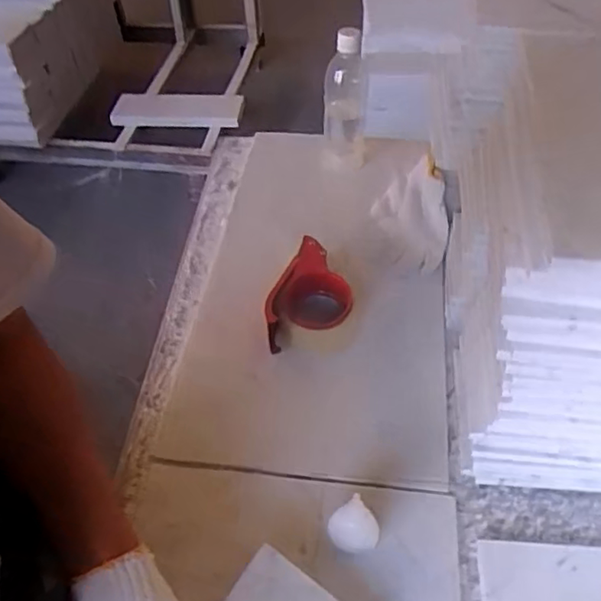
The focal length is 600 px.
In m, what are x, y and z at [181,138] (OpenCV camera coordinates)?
(-0.438, -0.596, 2.230)

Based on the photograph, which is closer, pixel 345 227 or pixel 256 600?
pixel 256 600

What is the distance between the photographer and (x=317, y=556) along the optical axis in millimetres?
550

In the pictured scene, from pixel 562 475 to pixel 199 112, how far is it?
1.995 meters

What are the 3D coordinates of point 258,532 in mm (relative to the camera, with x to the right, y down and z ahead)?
(-40, 218, 569)

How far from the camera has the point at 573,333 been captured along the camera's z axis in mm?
414

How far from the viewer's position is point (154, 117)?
2.246 metres

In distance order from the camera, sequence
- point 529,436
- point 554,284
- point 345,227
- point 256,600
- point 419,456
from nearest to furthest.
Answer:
point 554,284
point 256,600
point 529,436
point 419,456
point 345,227

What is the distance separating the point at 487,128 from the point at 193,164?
62.36 inches

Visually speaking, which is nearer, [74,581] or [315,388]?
[74,581]

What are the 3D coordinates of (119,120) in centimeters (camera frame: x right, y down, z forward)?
(-66.1, -65.8, 221.2)

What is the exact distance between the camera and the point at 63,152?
2.262 meters

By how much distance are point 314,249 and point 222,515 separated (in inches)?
12.97

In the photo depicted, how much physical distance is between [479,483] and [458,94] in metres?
0.448

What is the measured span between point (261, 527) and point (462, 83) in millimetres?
542

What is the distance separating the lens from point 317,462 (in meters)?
0.615

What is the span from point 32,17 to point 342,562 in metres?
2.125

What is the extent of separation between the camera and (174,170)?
86.49 inches

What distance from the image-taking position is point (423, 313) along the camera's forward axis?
74.6cm

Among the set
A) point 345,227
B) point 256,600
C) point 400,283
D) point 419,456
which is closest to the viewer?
point 256,600

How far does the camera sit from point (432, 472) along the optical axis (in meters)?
0.602

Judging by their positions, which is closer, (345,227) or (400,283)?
(400,283)

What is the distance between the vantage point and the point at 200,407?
2.205 ft
